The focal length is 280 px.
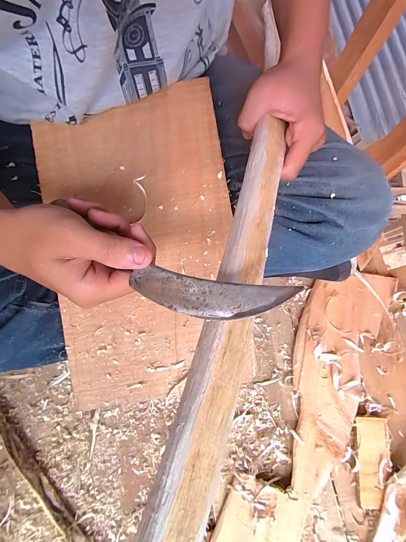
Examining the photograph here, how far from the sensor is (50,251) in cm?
17.4

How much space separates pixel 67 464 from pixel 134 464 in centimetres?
9.5

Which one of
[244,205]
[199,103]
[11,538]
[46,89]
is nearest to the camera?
[244,205]

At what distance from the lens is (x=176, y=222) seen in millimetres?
294

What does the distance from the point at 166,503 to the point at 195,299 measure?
0.096 m

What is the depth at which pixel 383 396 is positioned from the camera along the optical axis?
1.431 ft

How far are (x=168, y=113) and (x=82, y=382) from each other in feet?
0.986

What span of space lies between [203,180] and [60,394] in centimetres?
38.4

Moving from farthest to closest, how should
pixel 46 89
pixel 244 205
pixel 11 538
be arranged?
1. pixel 11 538
2. pixel 46 89
3. pixel 244 205

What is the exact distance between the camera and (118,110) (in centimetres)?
30.2

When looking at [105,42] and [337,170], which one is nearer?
[105,42]

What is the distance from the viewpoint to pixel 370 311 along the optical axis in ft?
1.494

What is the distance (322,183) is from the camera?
27.5cm

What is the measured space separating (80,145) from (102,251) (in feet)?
0.637

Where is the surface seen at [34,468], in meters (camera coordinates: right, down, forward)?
(-0.237, 0.277, 0.391)

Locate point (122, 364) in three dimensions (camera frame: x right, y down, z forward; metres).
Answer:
(-0.085, 0.098, 0.293)

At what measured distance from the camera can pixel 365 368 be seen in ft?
1.471

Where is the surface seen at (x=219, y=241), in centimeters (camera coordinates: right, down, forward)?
(1.7, -3.1, 29.1)

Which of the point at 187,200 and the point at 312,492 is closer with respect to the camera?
the point at 187,200

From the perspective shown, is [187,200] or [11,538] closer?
[187,200]

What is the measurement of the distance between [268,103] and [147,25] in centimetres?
12.4

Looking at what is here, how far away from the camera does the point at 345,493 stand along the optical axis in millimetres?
406

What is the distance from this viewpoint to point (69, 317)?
0.298m
